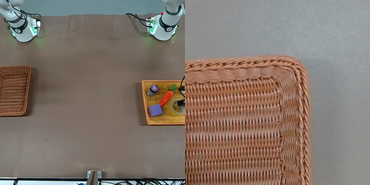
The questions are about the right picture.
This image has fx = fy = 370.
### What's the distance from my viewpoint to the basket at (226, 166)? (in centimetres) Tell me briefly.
The estimated depth of the basket at (226, 166) from the camera is 58 cm.

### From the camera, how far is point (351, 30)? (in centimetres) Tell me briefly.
Point (351, 30) lies at roughly 58 cm from the camera.

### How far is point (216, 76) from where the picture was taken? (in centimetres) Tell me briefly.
Point (216, 76) appears at a camera distance of 56 cm.

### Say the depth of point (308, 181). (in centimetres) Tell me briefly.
Point (308, 181) is at a depth of 54 cm.

